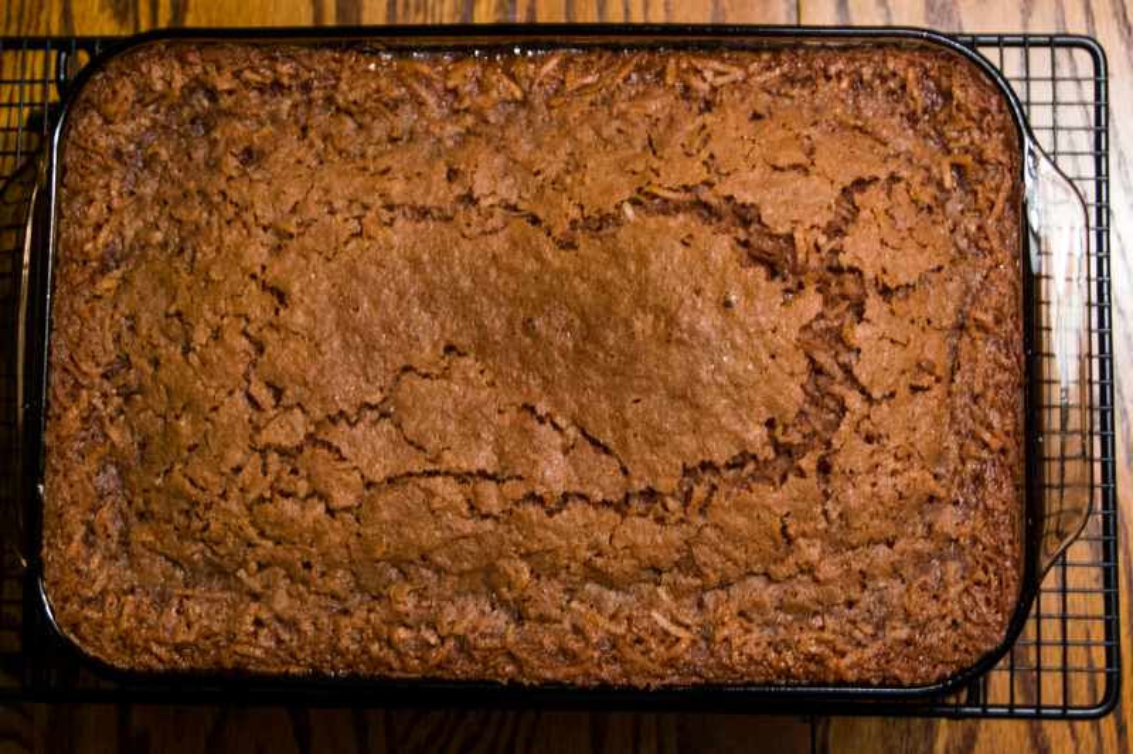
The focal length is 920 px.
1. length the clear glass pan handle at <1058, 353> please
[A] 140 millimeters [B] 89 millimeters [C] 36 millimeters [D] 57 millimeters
[A] 140 millimeters
